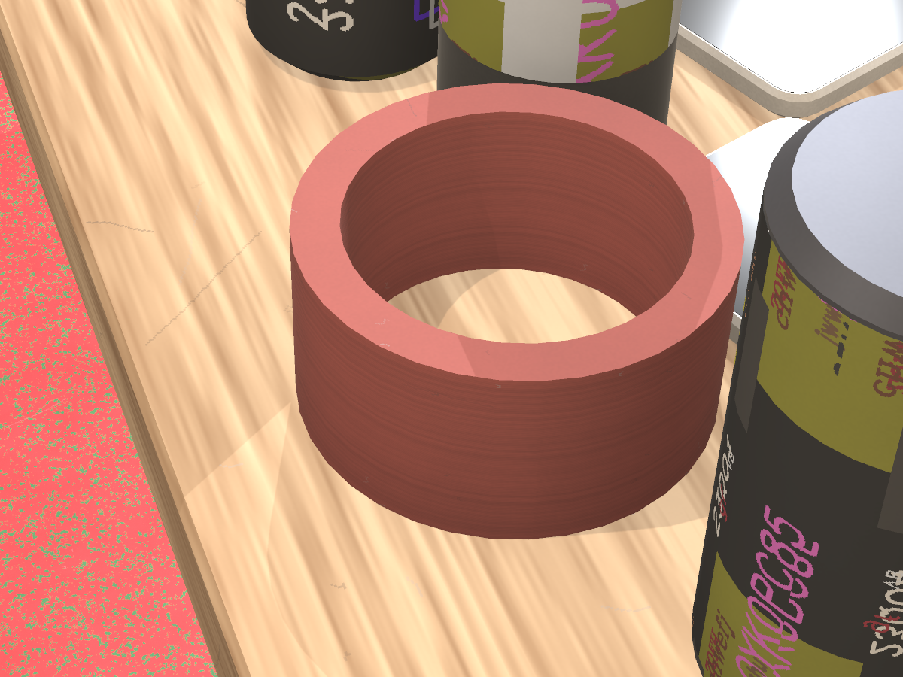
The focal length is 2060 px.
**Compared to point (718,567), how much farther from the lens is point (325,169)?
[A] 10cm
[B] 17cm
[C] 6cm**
[C] 6cm

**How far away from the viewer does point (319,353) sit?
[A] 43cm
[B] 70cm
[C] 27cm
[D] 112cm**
[A] 43cm

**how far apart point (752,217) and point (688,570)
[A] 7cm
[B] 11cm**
[B] 11cm

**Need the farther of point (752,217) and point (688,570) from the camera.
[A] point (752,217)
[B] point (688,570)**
[A] point (752,217)

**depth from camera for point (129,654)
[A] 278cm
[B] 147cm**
[B] 147cm

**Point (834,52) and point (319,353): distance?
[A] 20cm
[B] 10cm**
[A] 20cm

